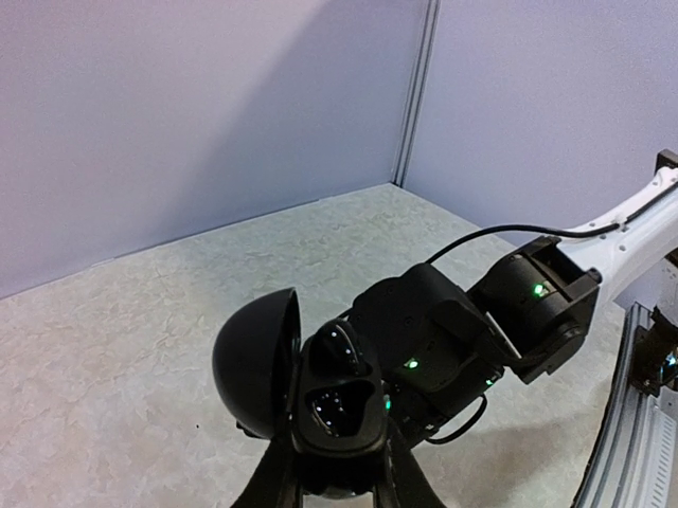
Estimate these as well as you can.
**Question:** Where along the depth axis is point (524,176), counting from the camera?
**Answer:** Close to 76.9cm.

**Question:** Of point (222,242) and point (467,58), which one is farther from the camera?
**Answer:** It's point (467,58).

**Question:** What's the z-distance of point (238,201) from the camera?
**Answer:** Point (238,201) sits about 69.7cm away.

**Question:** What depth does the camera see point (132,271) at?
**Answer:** Point (132,271) sits about 51.4cm away.

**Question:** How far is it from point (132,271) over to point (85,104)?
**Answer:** Approximately 27.0cm.

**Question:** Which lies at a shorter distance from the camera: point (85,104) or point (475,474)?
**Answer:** Point (475,474), it seems.

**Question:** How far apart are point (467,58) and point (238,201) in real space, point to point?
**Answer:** roughly 65.5cm

